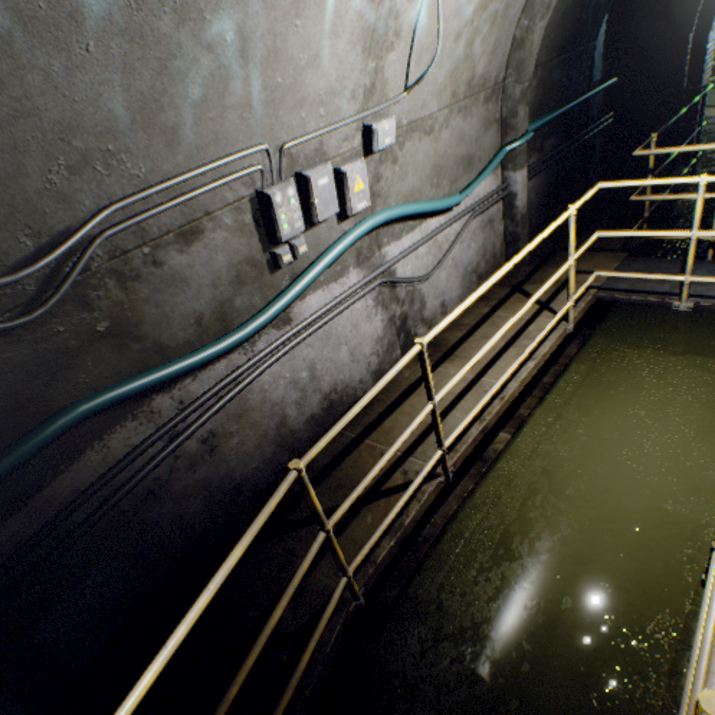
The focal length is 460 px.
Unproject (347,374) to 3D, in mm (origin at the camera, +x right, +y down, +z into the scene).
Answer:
(-101, 197, 4684)

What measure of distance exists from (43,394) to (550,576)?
3896 millimetres

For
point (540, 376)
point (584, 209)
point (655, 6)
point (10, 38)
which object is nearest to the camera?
point (10, 38)

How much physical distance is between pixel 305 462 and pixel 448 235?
3.94 meters

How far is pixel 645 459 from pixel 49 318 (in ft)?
16.6

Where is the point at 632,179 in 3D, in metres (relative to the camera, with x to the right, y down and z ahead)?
(4.96, -3.16, 8.54)

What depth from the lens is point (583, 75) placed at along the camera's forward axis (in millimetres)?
7184

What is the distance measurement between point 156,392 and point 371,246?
8.06 feet

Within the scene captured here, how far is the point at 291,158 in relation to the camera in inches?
142

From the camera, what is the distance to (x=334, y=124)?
3730 millimetres

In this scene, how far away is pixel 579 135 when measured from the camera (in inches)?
287

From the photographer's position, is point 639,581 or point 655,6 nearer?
point 639,581

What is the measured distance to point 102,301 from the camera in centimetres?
279

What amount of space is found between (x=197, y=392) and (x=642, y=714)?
12.2ft

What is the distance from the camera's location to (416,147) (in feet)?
15.5

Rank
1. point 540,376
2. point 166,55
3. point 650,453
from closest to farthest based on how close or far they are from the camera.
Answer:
point 166,55, point 650,453, point 540,376

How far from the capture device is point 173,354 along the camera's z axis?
3.22 meters

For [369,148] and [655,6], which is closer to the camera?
[369,148]

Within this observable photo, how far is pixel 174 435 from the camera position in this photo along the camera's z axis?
331 cm

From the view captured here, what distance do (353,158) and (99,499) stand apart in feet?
10.7

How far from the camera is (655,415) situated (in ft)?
16.2

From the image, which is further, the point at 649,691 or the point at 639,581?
the point at 639,581

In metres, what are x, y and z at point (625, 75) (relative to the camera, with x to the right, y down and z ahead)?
(5.29, -5.50, 9.55)
